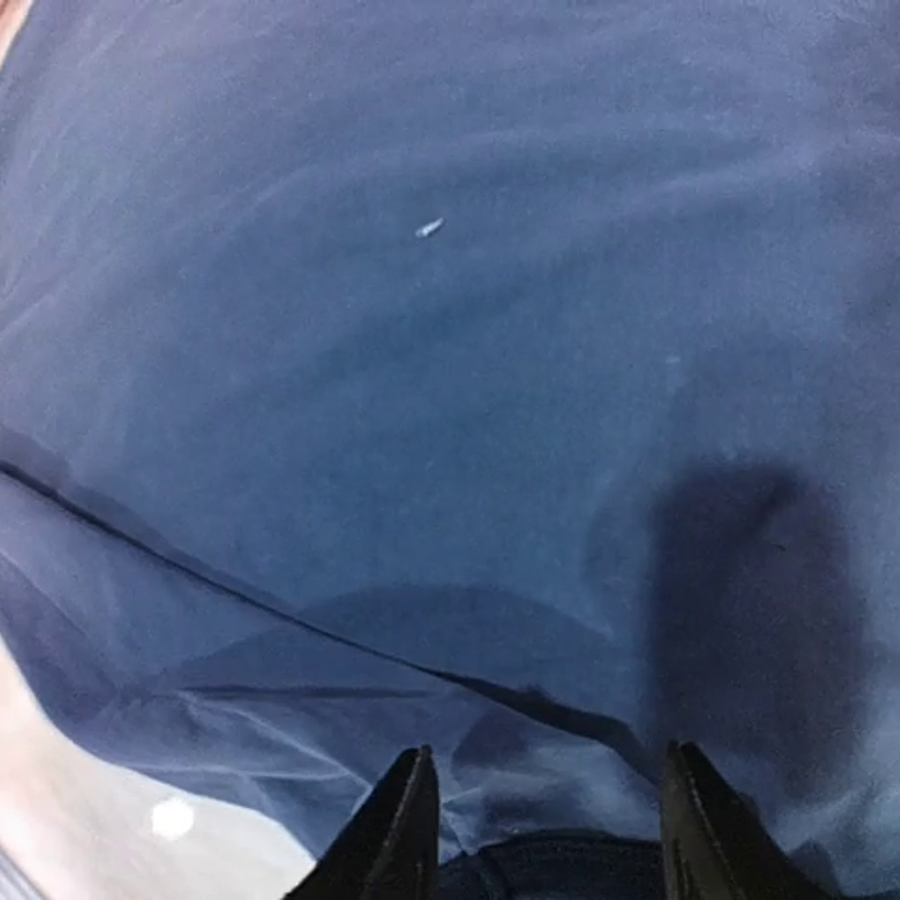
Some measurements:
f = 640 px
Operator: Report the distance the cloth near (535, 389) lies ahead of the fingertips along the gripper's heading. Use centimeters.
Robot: 7.7 centimeters in the pointing direction.
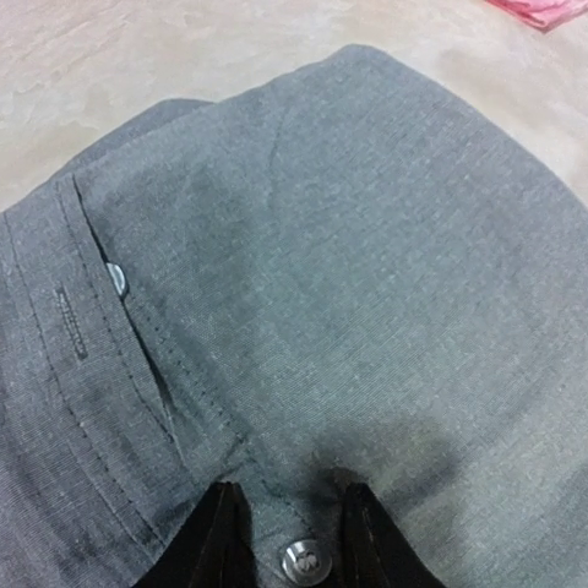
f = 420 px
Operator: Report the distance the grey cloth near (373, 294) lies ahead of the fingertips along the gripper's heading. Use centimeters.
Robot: 3.3 centimeters in the pointing direction.
